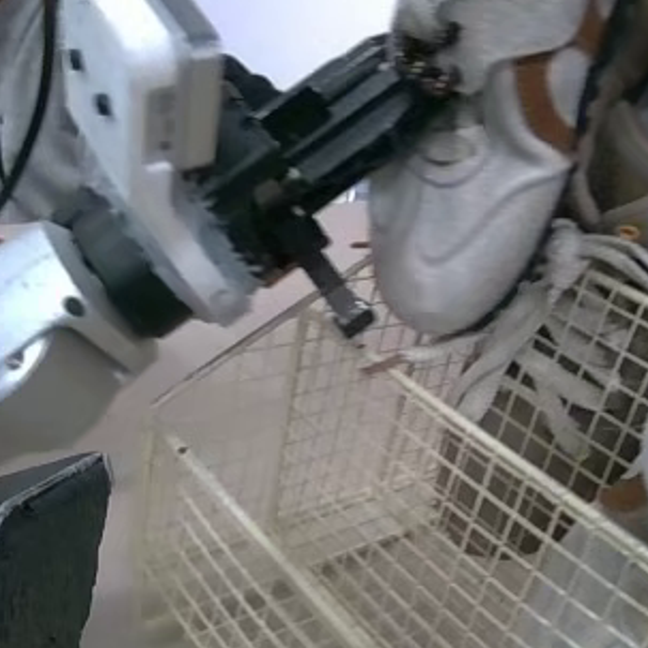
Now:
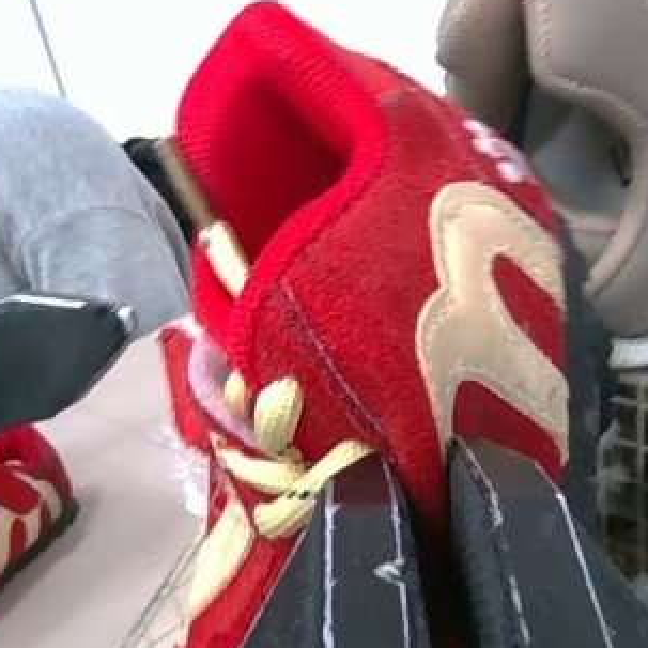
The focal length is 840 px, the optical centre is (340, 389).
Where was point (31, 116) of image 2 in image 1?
out of view
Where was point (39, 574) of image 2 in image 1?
hidden
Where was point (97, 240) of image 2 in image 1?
hidden
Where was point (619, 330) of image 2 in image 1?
out of view
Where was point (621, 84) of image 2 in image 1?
out of view
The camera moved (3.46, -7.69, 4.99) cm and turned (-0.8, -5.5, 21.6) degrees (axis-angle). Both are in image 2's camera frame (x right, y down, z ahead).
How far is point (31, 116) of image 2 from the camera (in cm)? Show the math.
In image 1: out of view, so can't triangulate
Depth by eye ≈ 83.5 cm
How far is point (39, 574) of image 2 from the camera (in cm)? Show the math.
In image 1: hidden, so can't triangulate
Depth by eye ≈ 46.5 cm
